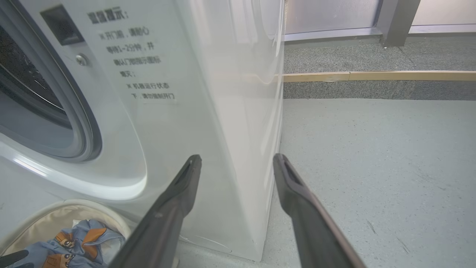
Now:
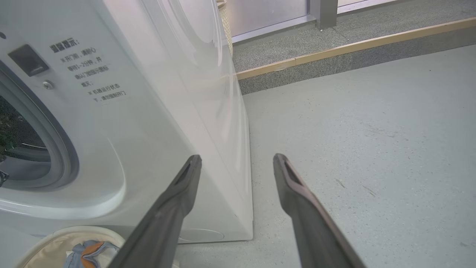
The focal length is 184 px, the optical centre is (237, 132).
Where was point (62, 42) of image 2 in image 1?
[105, 11]
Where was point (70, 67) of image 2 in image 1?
[109, 48]
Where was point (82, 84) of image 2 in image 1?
[121, 73]
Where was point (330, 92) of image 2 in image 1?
[381, 119]
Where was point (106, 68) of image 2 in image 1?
[157, 60]
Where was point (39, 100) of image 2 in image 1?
[70, 74]
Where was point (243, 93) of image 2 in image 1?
[283, 97]
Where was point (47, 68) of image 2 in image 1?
[82, 40]
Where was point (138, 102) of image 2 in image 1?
[186, 110]
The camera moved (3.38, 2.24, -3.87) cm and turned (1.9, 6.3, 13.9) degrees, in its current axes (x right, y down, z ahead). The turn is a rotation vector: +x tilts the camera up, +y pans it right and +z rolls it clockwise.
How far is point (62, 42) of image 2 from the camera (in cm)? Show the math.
Match in image 1: (105, 11)
Lens distortion: too large to triangulate
Estimated depth ≈ 10.6 cm
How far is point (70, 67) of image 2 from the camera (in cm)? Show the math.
Match in image 1: (109, 48)
Lens distortion: too large to triangulate
Estimated depth ≈ 11.7 cm
